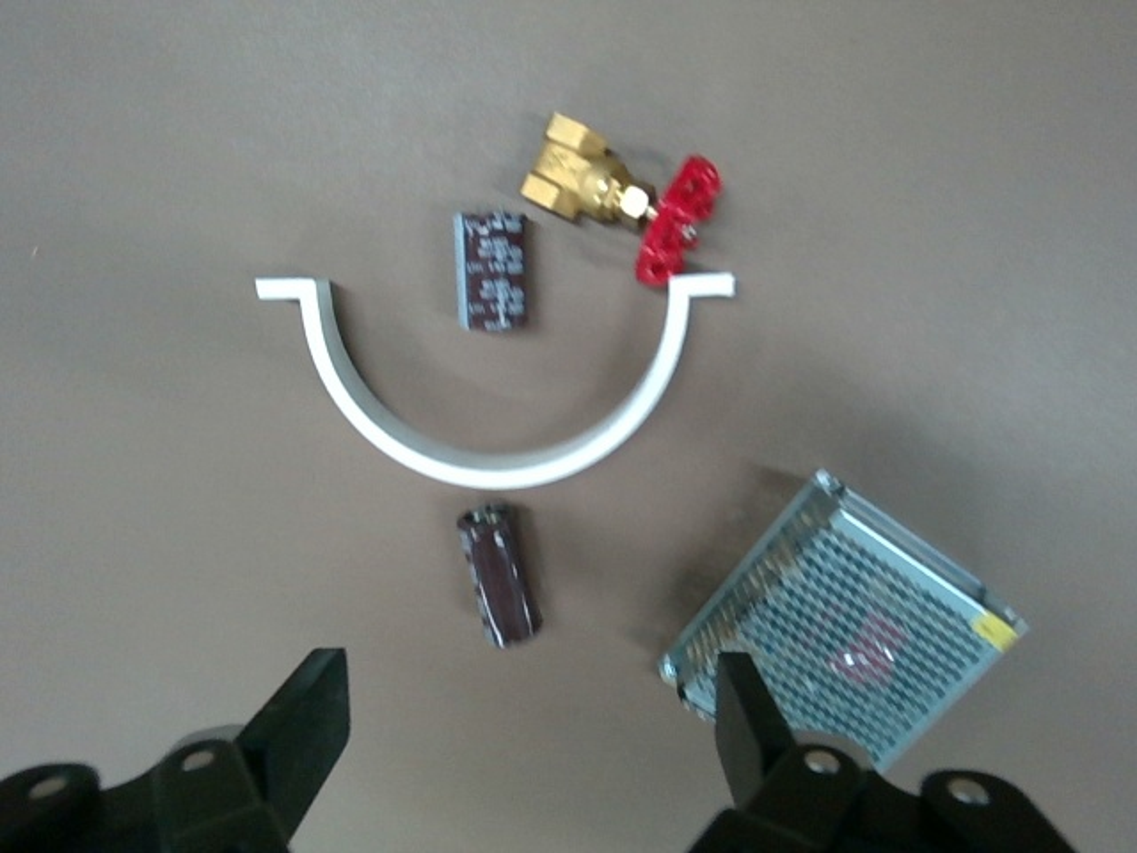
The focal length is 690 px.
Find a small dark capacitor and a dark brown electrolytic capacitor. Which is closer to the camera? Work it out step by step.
Small dark capacitor: at (487, 239), depth ≈ 27.3 cm
Dark brown electrolytic capacitor: at (510, 617), depth ≈ 32.0 cm
Compare the depths: 27.3 < 32.0
Closer: small dark capacitor
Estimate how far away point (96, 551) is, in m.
0.347
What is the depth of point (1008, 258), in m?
0.291
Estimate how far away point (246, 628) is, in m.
0.355
